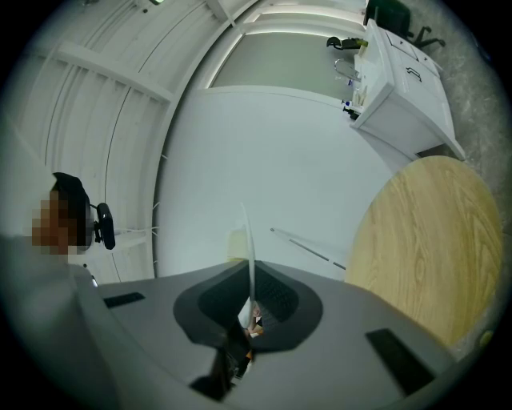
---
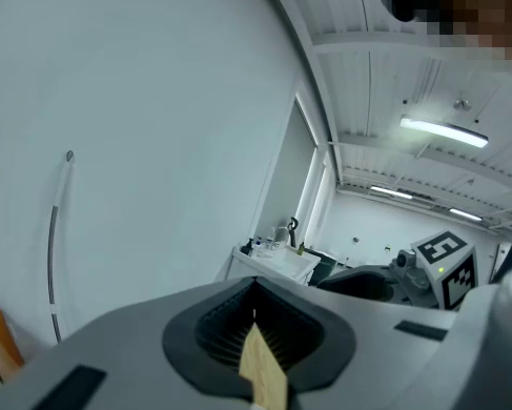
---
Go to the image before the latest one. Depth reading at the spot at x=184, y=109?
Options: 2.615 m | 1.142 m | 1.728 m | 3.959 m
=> 1.142 m
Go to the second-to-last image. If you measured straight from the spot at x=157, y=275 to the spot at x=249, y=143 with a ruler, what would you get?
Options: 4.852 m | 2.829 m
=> 2.829 m
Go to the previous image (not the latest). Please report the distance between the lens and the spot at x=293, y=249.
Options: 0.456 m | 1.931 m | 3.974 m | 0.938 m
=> 0.938 m
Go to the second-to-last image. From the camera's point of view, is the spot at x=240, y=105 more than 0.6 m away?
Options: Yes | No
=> Yes
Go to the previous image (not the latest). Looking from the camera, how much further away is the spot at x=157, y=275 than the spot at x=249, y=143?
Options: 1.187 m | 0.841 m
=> 0.841 m
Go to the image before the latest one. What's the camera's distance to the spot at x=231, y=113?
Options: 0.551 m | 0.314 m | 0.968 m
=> 0.968 m
